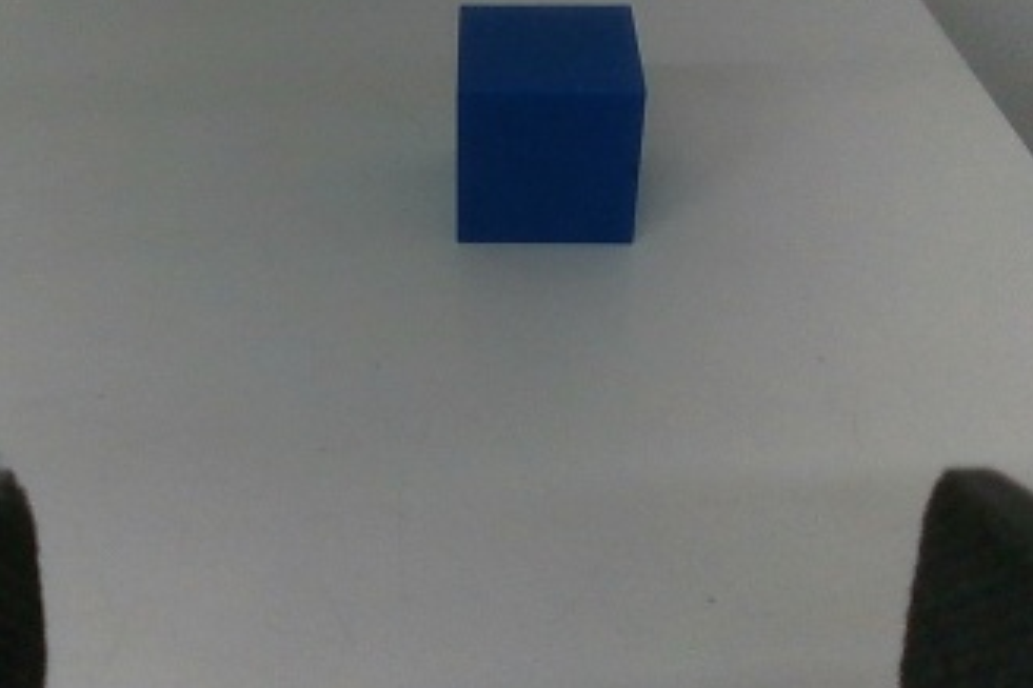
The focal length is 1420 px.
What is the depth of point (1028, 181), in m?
0.412
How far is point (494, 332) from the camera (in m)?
0.363
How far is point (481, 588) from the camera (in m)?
0.295
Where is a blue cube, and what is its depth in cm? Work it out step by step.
Position in the image: (548, 121)
Opposite edges: (551, 7), (551, 241)
Size in the image = 241 - 7 = 234 px
True size ~ 6.5 cm
Distance from the camera = focal length * true size / size in the image = 1420 * 6.5 / 234 = 39.4 cm
